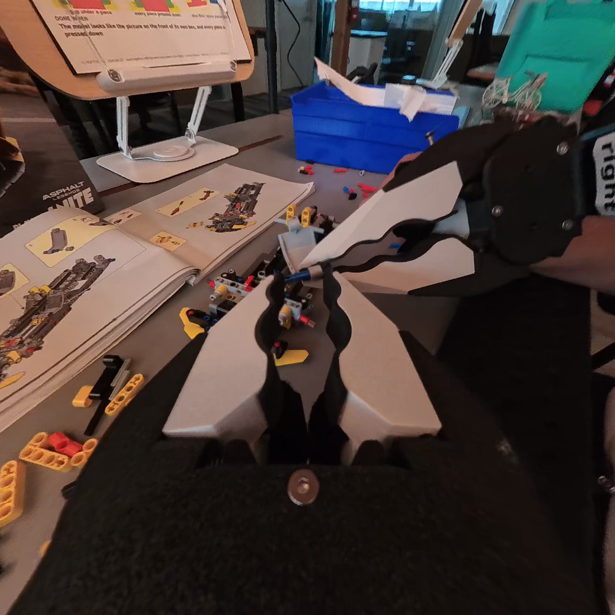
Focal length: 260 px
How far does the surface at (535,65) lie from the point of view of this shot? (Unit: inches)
35.2
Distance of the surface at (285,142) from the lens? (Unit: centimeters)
59.7
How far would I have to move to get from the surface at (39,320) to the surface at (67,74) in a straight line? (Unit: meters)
0.300
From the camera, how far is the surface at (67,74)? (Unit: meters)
0.304
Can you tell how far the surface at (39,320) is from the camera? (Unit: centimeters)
22.7
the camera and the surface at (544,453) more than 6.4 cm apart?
yep
